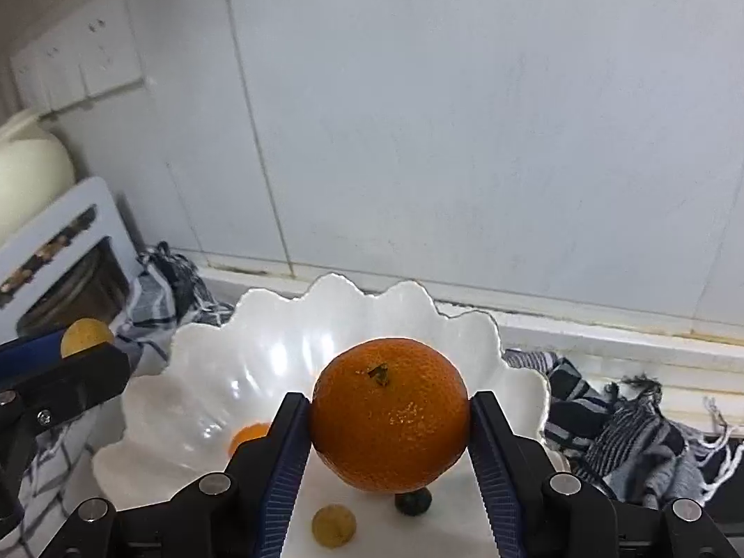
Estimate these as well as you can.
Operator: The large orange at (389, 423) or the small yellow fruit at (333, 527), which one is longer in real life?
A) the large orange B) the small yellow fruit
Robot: A) the large orange
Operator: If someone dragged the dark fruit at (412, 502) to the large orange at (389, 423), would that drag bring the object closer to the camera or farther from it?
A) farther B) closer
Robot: B) closer
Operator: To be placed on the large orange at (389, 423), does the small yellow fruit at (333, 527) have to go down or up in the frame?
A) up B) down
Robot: A) up
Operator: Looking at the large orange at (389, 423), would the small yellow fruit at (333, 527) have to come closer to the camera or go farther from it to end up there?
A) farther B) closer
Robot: B) closer
